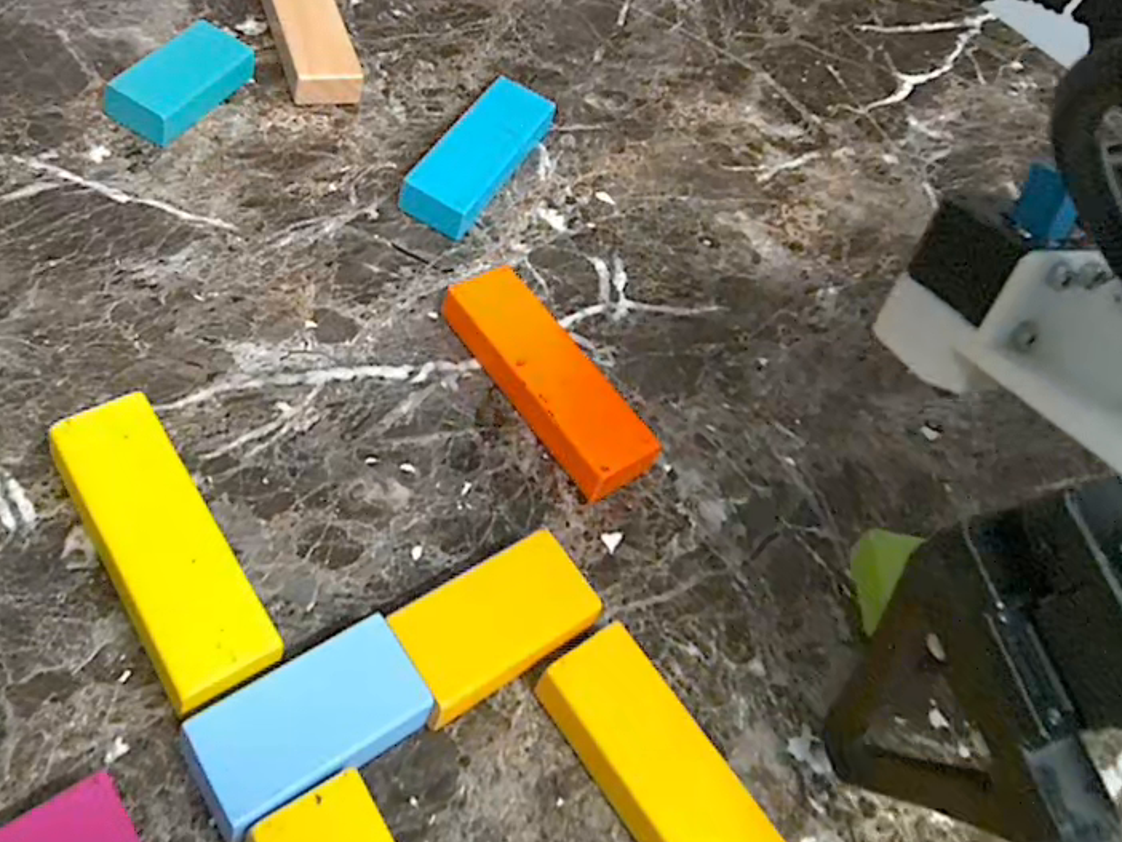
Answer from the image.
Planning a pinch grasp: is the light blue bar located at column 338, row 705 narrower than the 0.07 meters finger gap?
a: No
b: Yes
b
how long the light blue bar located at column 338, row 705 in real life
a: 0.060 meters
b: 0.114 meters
a
